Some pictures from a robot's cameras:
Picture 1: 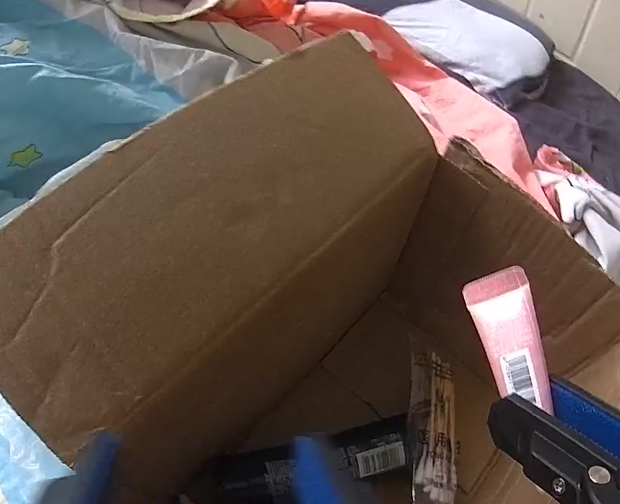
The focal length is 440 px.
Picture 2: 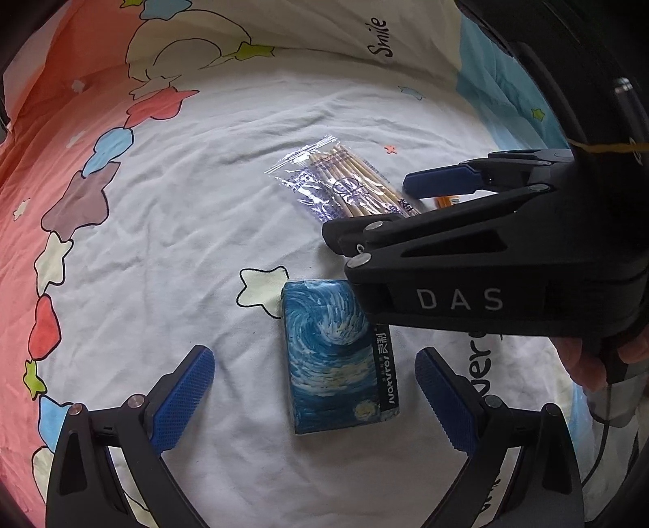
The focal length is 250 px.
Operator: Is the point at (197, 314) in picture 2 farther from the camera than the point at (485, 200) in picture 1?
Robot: no
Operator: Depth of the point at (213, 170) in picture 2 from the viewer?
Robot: 14.4cm
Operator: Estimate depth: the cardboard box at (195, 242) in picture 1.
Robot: 15.4cm
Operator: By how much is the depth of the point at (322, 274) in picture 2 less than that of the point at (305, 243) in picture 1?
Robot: 4.9cm
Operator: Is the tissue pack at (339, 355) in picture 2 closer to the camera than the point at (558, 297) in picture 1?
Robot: yes
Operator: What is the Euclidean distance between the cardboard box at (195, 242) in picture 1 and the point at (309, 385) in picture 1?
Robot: 18.2cm
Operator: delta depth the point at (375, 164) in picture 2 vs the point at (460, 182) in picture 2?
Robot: 3.9cm
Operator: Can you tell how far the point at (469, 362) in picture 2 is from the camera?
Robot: 12.3cm
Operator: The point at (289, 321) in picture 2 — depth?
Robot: 10.1cm
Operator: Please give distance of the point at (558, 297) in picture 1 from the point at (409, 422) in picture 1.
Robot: 12.3cm
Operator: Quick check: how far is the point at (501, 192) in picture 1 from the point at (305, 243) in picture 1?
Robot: 12.7cm
